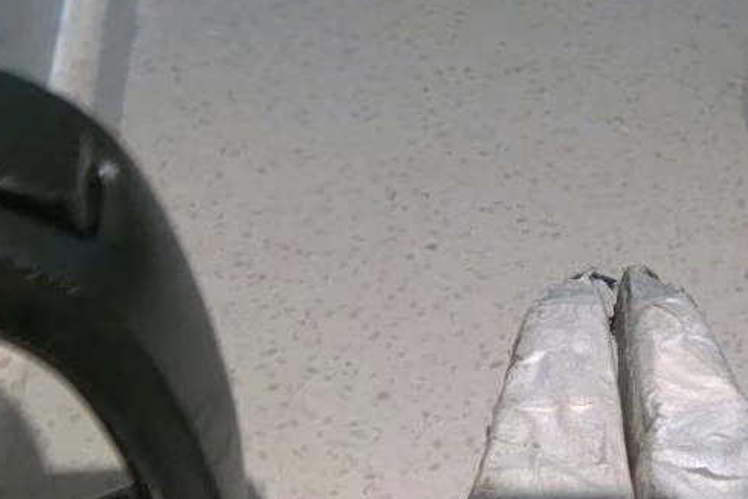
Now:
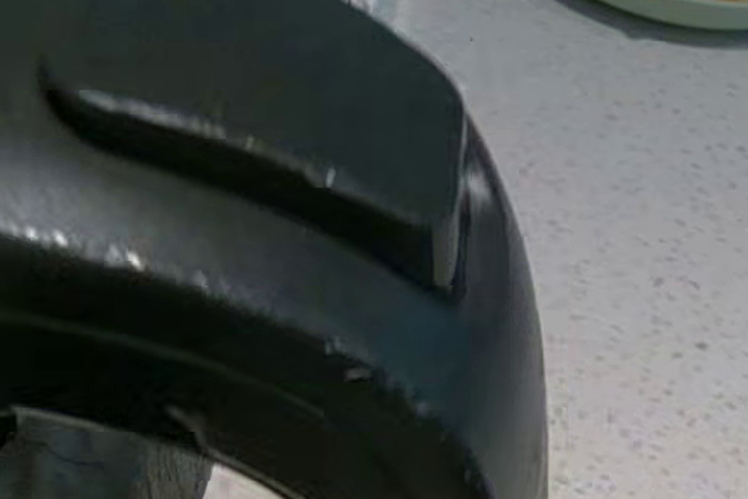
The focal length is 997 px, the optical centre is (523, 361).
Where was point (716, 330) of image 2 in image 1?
[444, 233]
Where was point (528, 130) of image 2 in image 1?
[274, 68]
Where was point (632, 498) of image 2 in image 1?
[373, 379]
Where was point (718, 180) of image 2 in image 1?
[447, 101]
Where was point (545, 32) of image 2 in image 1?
out of view
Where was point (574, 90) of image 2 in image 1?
[315, 27]
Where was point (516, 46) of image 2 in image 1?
out of view
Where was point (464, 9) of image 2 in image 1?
out of view
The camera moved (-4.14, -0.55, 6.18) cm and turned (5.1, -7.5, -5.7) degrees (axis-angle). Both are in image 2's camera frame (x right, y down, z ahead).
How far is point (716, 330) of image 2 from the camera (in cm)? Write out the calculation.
Same point in image 1: (444, 233)
Lens distortion: small
Corrected for the turn = (444, 233) rotated by (-5.1, 7.5, 5.7) degrees = (583, 322)
Shift in x = 583 − 716 = -133 px
Pixels from centre = 583 − 523 = 60 px
Depth = (focal length × move right − pixels from centre × move ahead) ÷ shift = (997 × (-4.14) − 60 × 6.18) ÷ (-133) = (-4127.58 − 370.8) ÷ (-133) = -4498.38 ÷ (-133) = 33.8 cm
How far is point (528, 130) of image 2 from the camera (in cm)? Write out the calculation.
Same point in image 1: (274, 68)
Lens distortion: small
Corrected for the turn = (274, 68) rotated by (-5.1, 7.5, 5.7) degrees = (437, 152)
Shift in x = 437 − 528 = -91 px
Pixels from centre = 437 − 523 = -86 px
Depth = (focal length × move right − pixels from centre × move ahead) ÷ shift = (997 × (-4.14) − (-86) × 6.18) ÷ (-91) = (-4127.58 − (-531.48)) ÷ (-91) = -3596.1 ÷ (-91) = 39.5 cm
